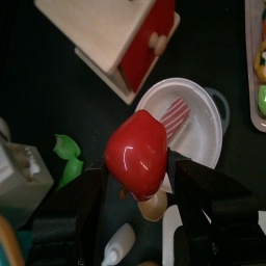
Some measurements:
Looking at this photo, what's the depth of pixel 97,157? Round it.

0.32 metres

